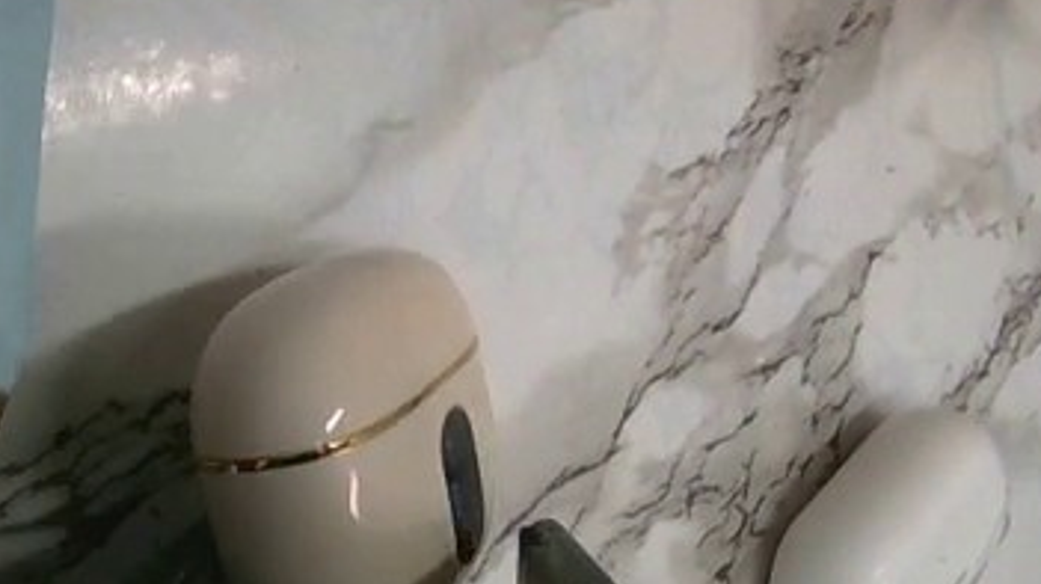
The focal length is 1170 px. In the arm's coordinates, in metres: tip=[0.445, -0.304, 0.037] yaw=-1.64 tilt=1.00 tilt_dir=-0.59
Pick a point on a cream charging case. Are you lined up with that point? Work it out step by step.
Cream charging case: pixel (339, 404)
Going straight down, the gripper lands at: (379, 542)
Error right in the picture ≈ -0.016 m
Error up in the picture ≈ 0.019 m
Picture right, in the arm's axes = (cos(yaw), sin(yaw)) = (cos(-1.64), sin(-1.64)) = (-0.069, -0.998)
Picture up, in the arm's axes = (-sin(yaw), cos(yaw)) = (0.998, -0.069)
Move = error right × picture right + error up × picture up = -0.016 × (-0.069, -0.998) + 0.019 × (0.998, -0.069) = (0.020, 0.015) m
Target = tip + move = (0.445, -0.304) + (0.020, 0.015) = (0.465, -0.289) m
Distance to move = √(0.020² + 0.015²) = 0.025 m
Lined up (within 0.02 m)? 0.025 ≥ 0.02, so no
